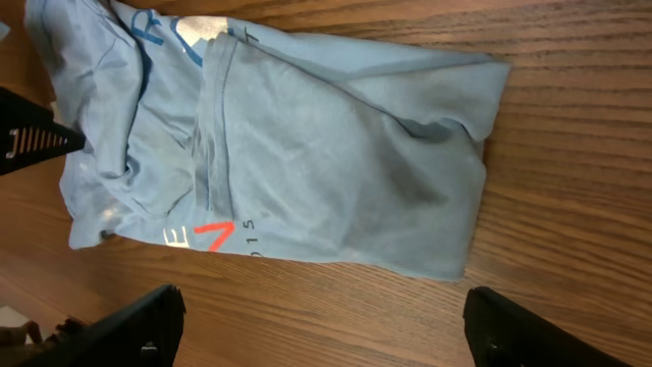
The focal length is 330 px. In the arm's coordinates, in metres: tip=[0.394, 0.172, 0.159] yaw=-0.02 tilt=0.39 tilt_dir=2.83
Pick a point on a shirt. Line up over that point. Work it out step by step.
Shirt: pixel (305, 153)
Where the gripper would land: (401, 173)
Offset right in the picture ≈ -0.068 m
Offset up in the picture ≈ 0.009 m
Picture right, in the arm's axes = (cos(yaw), sin(yaw)) = (cos(-0.02), sin(-0.02)) = (1.000, -0.020)
Picture up, in the arm's axes = (-sin(yaw), cos(yaw)) = (0.020, 1.000)
Move = offset right * picture right + offset up * picture up = -0.068 * (1.000, -0.020) + 0.009 * (0.020, 1.000) = (-0.068, 0.010) m
New position = tip + move = (0.394, 0.172) + (-0.068, 0.010) = (0.326, 0.182) m
Length of the move = sqrt((-0.068)^2 + 0.010^2) = 0.069 m
Already lined up (within 0.02 m)? 0.069 >= 0.02, so no
